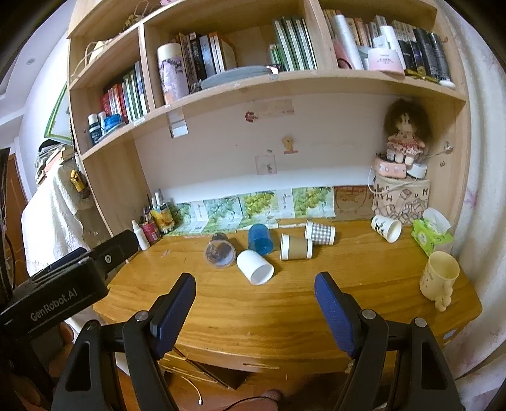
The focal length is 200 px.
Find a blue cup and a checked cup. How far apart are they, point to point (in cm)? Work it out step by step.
Blue cup: at (260, 238), depth ≈ 54.6 cm
Checked cup: at (320, 233), depth ≈ 52.1 cm
Difference in the image plane ≈ 16.6 cm
Depth difference = 54.6 − 52.1 = 2.5 cm
Distance = √(difference in the image plane² + depth difference²) = √(16.6² + 2.5²) = 16.8 cm
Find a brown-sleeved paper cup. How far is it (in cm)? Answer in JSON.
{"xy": [296, 247], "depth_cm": 49.1}
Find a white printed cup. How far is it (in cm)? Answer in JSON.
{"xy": [386, 228], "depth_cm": 47.0}
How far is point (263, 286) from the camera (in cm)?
46.1
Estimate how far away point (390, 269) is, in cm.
40.4
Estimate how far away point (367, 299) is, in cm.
35.4
